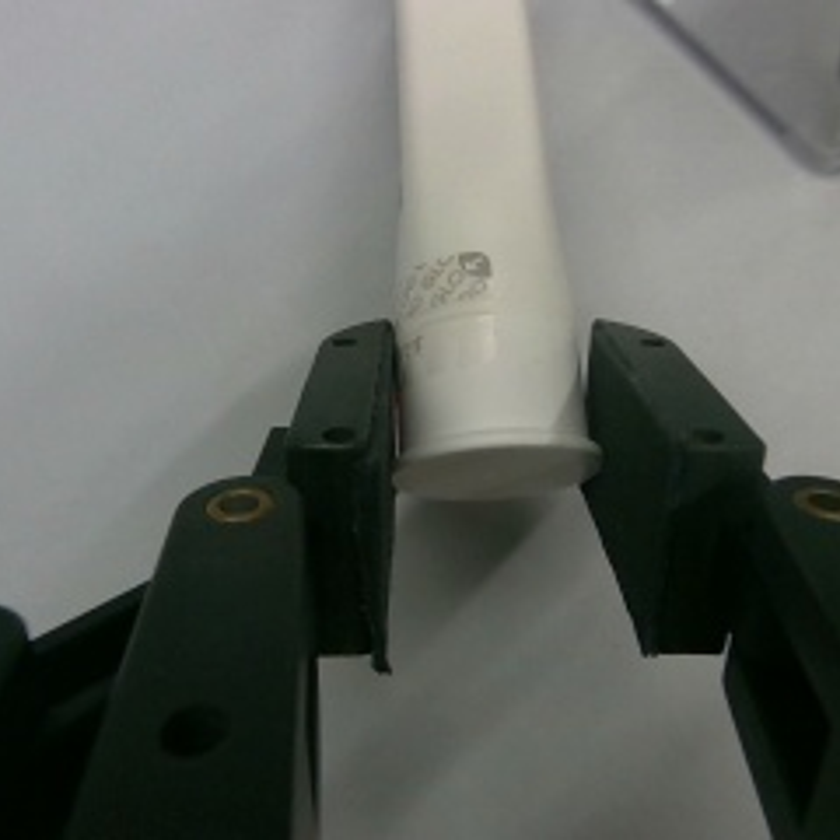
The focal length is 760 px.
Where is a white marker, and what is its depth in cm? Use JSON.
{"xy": [481, 285], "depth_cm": 9.5}
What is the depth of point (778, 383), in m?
0.125
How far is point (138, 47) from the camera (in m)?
0.134
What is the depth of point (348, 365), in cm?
9.4
